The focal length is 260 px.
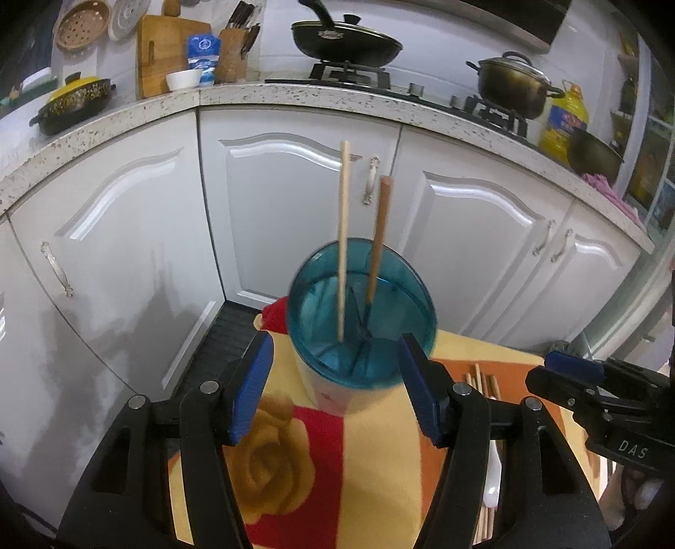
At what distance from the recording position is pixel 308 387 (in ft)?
0.709

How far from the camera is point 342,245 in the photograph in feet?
0.711

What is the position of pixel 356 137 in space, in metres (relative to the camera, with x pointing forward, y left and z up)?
(0.446, -0.043, 0.265)

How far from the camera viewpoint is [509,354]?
1.050ft

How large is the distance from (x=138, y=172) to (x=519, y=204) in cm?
77.3

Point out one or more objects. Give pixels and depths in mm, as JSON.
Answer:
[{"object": "brown-handled fork", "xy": [379, 232], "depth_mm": 216}, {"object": "pale chopstick", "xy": [343, 228], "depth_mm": 214}]

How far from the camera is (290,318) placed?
7.20 inches

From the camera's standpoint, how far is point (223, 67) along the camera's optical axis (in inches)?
23.52

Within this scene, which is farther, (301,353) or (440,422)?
(301,353)

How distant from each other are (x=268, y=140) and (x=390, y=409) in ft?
1.726

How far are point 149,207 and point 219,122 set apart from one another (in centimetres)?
23.9

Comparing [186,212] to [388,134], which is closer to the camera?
[388,134]

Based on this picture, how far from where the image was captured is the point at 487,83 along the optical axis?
0.478 metres

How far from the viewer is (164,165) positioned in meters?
0.419

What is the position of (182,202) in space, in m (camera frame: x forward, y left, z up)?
(0.524, 0.359, 0.174)

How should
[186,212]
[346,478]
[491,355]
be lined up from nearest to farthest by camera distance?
[346,478], [491,355], [186,212]

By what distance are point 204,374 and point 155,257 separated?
0.418 m

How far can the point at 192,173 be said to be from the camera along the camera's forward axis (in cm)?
52.4
